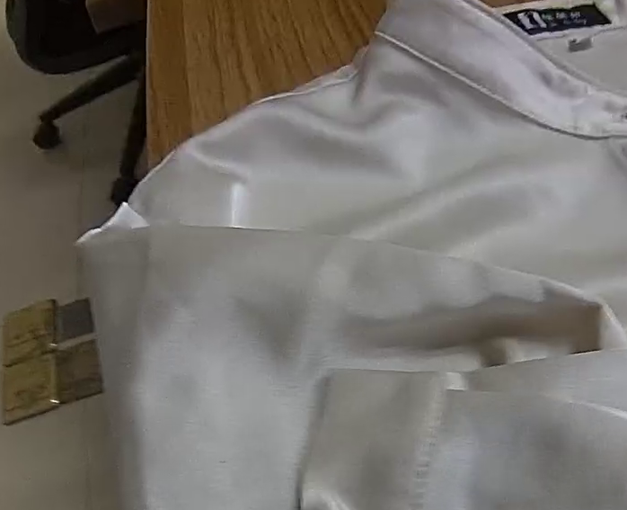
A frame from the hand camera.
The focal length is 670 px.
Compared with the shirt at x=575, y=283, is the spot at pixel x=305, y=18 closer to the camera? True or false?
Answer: false
